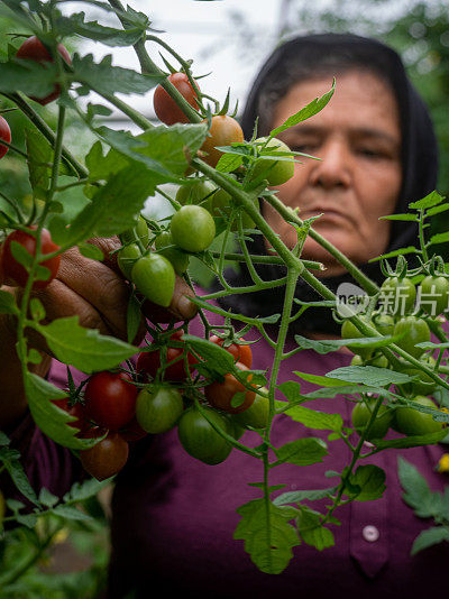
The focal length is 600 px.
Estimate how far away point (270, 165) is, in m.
0.33
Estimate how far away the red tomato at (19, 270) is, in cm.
28.9
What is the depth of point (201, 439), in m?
0.32
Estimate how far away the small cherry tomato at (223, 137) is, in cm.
33.9
